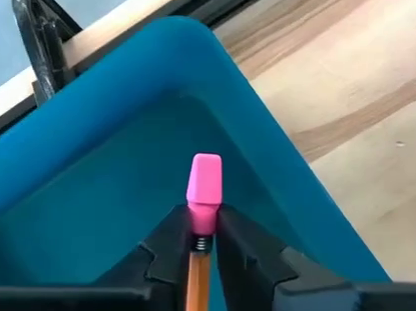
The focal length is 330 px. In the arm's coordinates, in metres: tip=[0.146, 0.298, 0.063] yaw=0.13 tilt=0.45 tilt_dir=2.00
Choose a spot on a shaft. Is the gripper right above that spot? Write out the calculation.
Shaft: pixel (197, 280)
Spot straight below the gripper: (207, 220)
Offset right in the image ≈ -0.003 m
Offset up in the image ≈ -0.018 m
Image right, in the arm's axes = (cos(yaw), sin(yaw)) = (cos(0.13), sin(0.13)) = (0.992, 0.130)
Image up, in the arm's axes = (-sin(yaw), cos(yaw)) = (-0.130, 0.992)
Move = offset right · image right + offset up · image up = -0.003 · (0.992, 0.130) + (-0.018) · (-0.130, 0.992) = (-0.001, -0.018) m
Target = tip + move = (0.146, 0.298) + (-0.001, -0.018) = (0.145, 0.280) m
Length of the move = √((-0.001)² + (-0.018)²) = 0.018 m
Lined up (within 0.02 m)? 0.018 < 0.02, so yes
